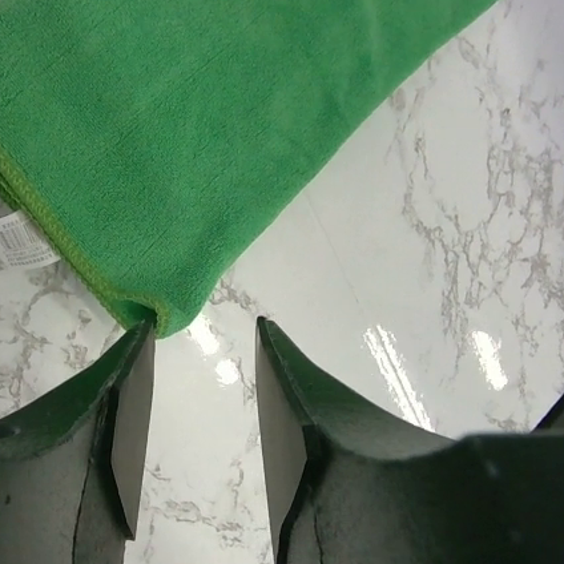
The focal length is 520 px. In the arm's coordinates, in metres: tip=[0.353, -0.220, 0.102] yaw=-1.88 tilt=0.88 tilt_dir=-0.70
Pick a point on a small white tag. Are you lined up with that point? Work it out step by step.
Small white tag: at (19, 241)
Going straight down, the gripper lands at: (128, 301)
Error right in the picture ~ -0.043 m
Error up in the picture ~ 0.025 m
Picture right, in the arm's axes = (cos(yaw), sin(yaw)) = (cos(-1.88), sin(-1.88)) = (-0.304, -0.953)
Picture up, in the arm's axes = (-sin(yaw), cos(yaw)) = (0.953, -0.304)
Move = error right * picture right + error up * picture up = -0.043 * (-0.304, -0.953) + 0.025 * (0.953, -0.304) = (0.037, 0.033) m
New position = tip + move = (0.353, -0.220) + (0.037, 0.033) = (0.390, -0.187) m
Length of the move = sqrt(0.037**2 + 0.033**2) = 0.050 m
Lined up (within 0.02 m)? 0.050 >= 0.02, so no
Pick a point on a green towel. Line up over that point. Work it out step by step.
Green towel: at (145, 97)
Going straight down, the gripper lands at: (128, 301)
Error right in the picture ~ 0.007 m
Error up in the picture ~ 0.082 m
Picture right, in the arm's axes = (cos(yaw), sin(yaw)) = (cos(-1.88), sin(-1.88)) = (-0.304, -0.953)
Picture up, in the arm's axes = (-sin(yaw), cos(yaw)) = (0.953, -0.304)
Move = error right * picture right + error up * picture up = 0.007 * (-0.304, -0.953) + 0.082 * (0.953, -0.304) = (0.076, -0.032) m
New position = tip + move = (0.353, -0.220) + (0.076, -0.032) = (0.429, -0.252) m
Length of the move = sqrt(0.076**2 + (-0.032)**2) = 0.082 m
Lined up already (within 0.02 m)? 0.082 >= 0.02, so no
